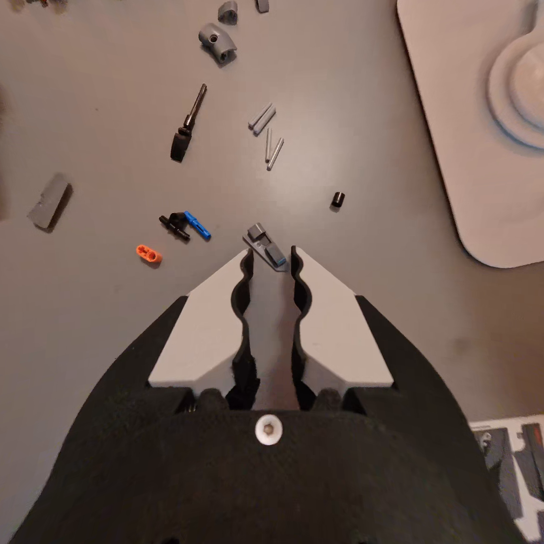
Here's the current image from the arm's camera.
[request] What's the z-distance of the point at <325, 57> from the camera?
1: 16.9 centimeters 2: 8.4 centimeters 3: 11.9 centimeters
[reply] 1
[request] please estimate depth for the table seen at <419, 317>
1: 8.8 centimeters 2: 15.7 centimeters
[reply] 2
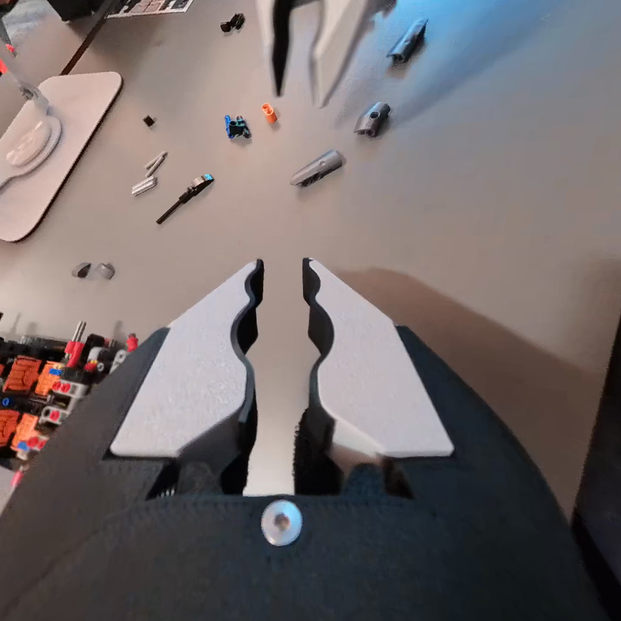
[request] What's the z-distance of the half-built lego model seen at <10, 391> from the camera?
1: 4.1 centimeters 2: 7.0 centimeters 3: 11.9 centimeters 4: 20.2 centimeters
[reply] 4
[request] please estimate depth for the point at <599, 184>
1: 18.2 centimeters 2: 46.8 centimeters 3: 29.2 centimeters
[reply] 1
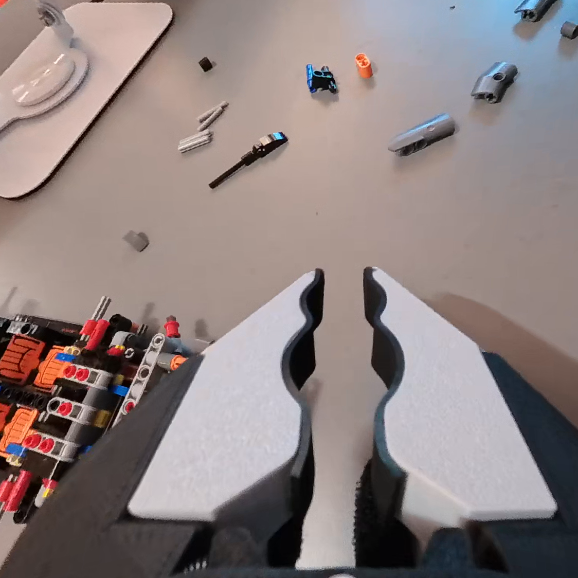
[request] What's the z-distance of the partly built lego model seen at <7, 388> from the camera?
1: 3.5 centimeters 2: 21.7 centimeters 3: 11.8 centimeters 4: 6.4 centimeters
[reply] 2
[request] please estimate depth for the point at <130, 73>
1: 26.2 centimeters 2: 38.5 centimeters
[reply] 2
